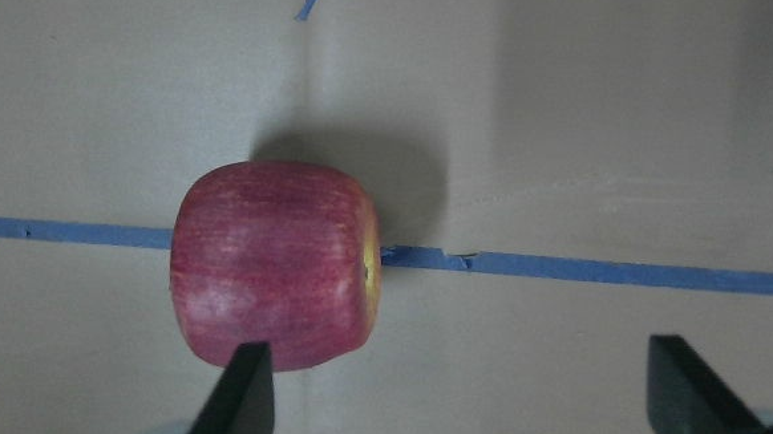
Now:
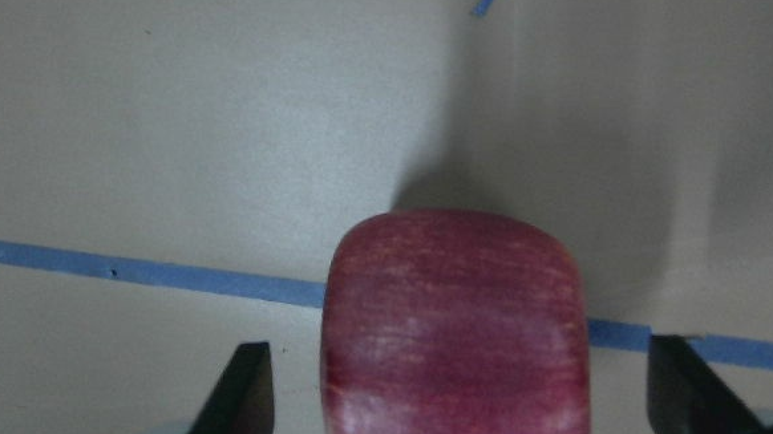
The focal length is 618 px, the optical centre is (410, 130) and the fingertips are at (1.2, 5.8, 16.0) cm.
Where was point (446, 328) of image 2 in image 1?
[255, 229]
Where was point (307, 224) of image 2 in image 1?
[183, 184]
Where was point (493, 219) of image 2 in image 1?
[308, 165]
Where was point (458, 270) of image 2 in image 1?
[269, 192]
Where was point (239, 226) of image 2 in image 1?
[129, 188]
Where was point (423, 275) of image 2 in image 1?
[243, 197]
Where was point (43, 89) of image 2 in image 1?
out of view
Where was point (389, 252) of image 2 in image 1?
[223, 184]
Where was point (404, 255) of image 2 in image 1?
[232, 185]
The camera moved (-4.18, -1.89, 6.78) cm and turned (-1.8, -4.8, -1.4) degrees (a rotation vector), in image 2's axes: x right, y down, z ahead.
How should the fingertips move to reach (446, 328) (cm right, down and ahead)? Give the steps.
In image 1: (255, 229)
Lens distortion: small
Corrected for the turn = (255, 229) rotated by (1.8, 4.8, 1.4) degrees = (308, 205)
Parallax in x = 308 − 446 = -138 px
Pixels from centre = 308 − 410 = -102 px
Depth = (focal length × move right − pixels from centre × move ahead) ÷ parallax = (618 × (-4.18) − (-102) × 6.78) ÷ (-138) = (-2583.24 − (-691.56)) ÷ (-138) = -1891.68 ÷ (-138) = 13.7 cm
Right of the camera = (x − centre x) × depth ÷ focal length = (446 − 410) × 13.7 ÷ 618 = 0.8 cm
Down from the camera = (y − centre y) × depth ÷ focal length = (328 − 130) × 13.7 ÷ 618 = 4.4 cm
Offset = (right, down, depth) − fingertips = (0.8, 4.4, 13.7) − (1.2, 5.8, 16.0) = (-0.4, -1.4, -2.3) cm
Would the fingertips close on that exact spot? maybe
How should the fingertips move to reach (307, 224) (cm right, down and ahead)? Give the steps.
In image 1: (183, 184)
Lens distortion: small
Corrected for the turn = (183, 184) rotated by (1.8, 4.8, 1.4) degrees = (240, 159)
Parallax in x = 240 − 307 = -67 px
Pixels from centre = 240 − 410 = -170 px
Depth = (focal length × move right − pixels from centre × move ahead) ÷ parallax = (618 × (-4.18) − (-170) × 6.78) ÷ (-67) = (-2583.24 − (-1152.6)) ÷ (-67) = -1430.64 ÷ (-67) = 21.4 cm
Right of the camera = (x − centre x) × depth ÷ focal length = (307 − 410) × 21.4 ÷ 618 = -3.6 cm
Down from the camera = (y − centre y) × depth ÷ focal length = (224 − 130) × 21.4 ÷ 618 = 3.3 cm
Offset = (right, down, depth) − fingertips = (-3.6, 3.3, 21.4) − (1.2, 5.8, 16.0) = (-4.8, -2.5, 5.4) cm
Would the fingertips close on that exact spot? no
